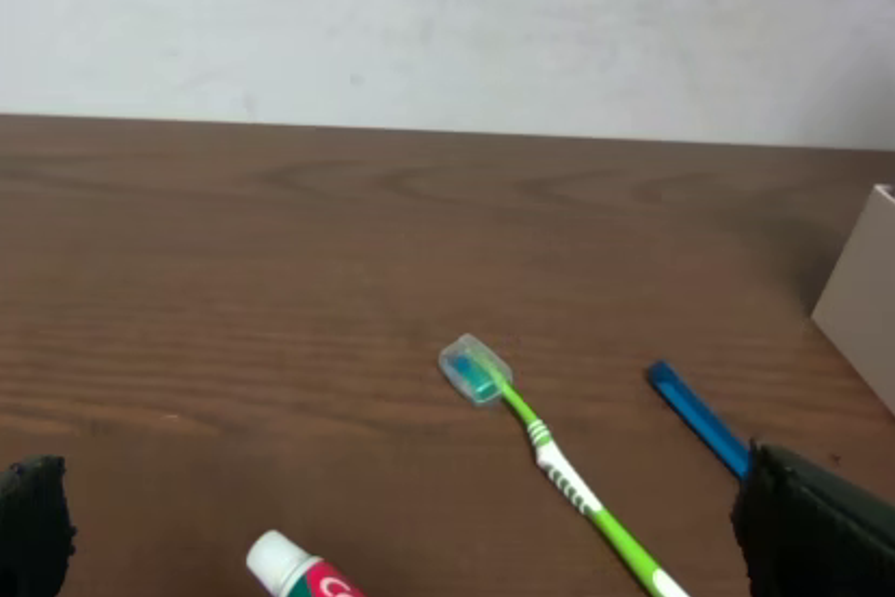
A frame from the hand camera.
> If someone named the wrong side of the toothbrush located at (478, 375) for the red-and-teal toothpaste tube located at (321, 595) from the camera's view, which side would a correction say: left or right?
left
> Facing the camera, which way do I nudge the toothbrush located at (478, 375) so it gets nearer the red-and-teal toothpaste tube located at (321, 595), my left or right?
right
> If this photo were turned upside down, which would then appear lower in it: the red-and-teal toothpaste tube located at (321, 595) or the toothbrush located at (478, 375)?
the toothbrush
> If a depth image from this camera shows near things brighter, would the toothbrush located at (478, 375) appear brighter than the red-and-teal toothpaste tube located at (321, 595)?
no
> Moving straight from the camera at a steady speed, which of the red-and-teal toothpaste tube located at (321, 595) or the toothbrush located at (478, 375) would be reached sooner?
the red-and-teal toothpaste tube
